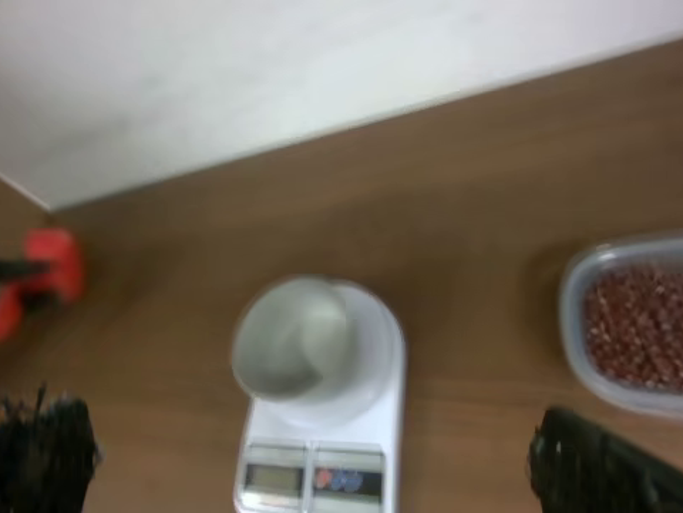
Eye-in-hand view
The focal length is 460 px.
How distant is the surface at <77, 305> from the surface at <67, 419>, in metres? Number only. 0.771
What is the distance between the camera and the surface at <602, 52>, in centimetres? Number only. 54.4
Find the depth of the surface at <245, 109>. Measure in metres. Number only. 0.698
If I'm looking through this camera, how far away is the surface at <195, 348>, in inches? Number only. 22.5
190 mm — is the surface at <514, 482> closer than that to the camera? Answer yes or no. no
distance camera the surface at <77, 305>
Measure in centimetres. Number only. 74.5
